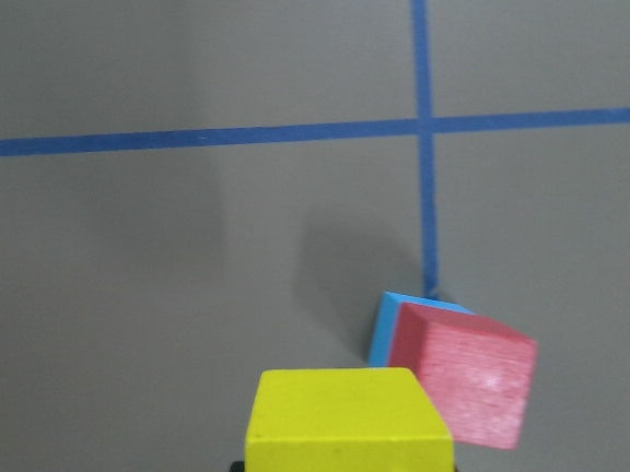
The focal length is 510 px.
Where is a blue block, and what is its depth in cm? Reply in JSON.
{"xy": [387, 318], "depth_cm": 29.6}
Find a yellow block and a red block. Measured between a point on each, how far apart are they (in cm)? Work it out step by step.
Yellow block: pixel (351, 420), depth ~ 13.4 cm
Red block: pixel (473, 363), depth ~ 23.0 cm
Gap across the image ~ 6.5 cm
Depth gap = 23.0 - 13.4 = 9.6 cm
Distance = sqrt(gap across the image**2 + depth gap**2) = sqrt(6.5**2 + 9.6**2) = 11.6 cm
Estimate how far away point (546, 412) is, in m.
0.329
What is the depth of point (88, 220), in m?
0.301
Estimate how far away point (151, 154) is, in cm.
30.3
